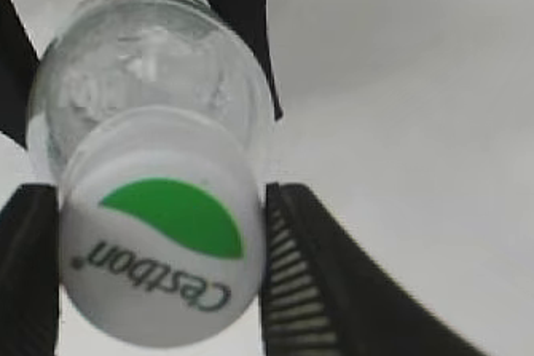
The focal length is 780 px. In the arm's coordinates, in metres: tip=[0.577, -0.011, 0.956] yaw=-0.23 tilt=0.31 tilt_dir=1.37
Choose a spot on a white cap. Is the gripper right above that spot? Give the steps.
White cap: pixel (158, 259)
Where the gripper would land: (164, 242)
Error right in the image ≈ -0.001 m
Error up in the image ≈ -0.001 m
Image right, in the arm's axes = (cos(yaw), sin(yaw)) = (cos(-0.23), sin(-0.23)) = (0.974, -0.228)
Image up, in the arm's axes = (-sin(yaw), cos(yaw)) = (0.228, 0.974)
Move = error right × image right + error up × image up = -0.001 × (0.974, -0.228) + (-0.001) × (0.228, 0.974) = (-0.001, -0.001) m
Goal = tip + move = (0.577, -0.011) + (-0.001, -0.001) = (0.576, -0.012) m
Length of the move = √((-0.001)² + (-0.001)²) = 0.001 m
Lined up (within 0.02 m)? 0.001 < 0.02, so yes
